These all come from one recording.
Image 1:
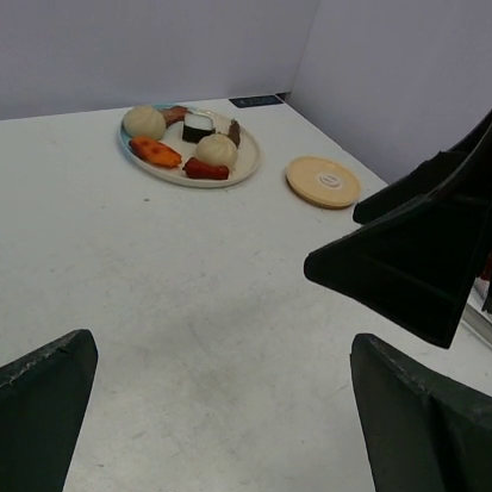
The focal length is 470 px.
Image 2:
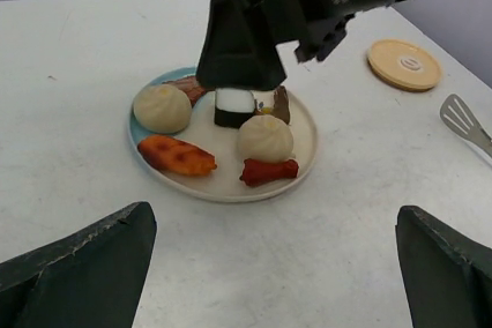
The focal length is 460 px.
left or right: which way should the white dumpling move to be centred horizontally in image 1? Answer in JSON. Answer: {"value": "right"}
